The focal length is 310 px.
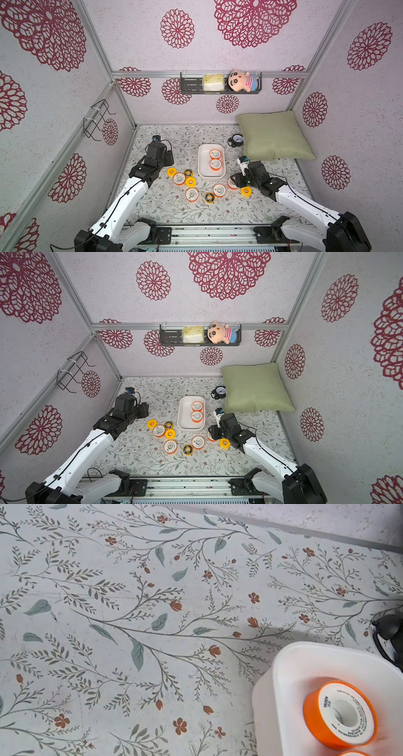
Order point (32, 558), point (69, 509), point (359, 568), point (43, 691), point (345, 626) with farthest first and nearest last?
point (359, 568), point (345, 626), point (69, 509), point (32, 558), point (43, 691)

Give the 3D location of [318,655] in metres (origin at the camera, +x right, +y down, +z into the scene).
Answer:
(0.120, 0.028, 0.371)

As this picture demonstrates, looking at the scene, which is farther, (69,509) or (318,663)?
(69,509)

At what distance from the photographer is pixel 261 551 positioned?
504 mm

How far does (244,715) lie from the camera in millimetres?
358

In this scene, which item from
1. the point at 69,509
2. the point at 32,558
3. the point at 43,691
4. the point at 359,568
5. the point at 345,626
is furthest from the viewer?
the point at 359,568

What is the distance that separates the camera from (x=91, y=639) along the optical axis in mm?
338

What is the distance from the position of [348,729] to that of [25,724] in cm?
34.0

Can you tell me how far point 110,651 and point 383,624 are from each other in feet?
1.247

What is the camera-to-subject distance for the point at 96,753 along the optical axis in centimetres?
28.1

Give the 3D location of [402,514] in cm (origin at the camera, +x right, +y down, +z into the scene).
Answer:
(31.3, -16.9, 61.5)

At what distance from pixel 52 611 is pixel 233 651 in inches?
8.80

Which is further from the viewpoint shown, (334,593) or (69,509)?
(334,593)

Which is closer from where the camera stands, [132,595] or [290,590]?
[132,595]

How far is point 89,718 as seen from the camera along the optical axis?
0.965 ft

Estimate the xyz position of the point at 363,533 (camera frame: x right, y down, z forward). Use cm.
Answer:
(26.6, -14.9, 63.1)

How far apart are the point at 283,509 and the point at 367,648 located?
244 millimetres

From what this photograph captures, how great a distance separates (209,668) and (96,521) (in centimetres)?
24.6

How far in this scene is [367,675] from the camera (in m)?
0.389

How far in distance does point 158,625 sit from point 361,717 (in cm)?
24.3

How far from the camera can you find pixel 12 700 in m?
0.274

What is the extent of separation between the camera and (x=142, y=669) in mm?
343

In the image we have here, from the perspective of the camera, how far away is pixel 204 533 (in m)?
0.483
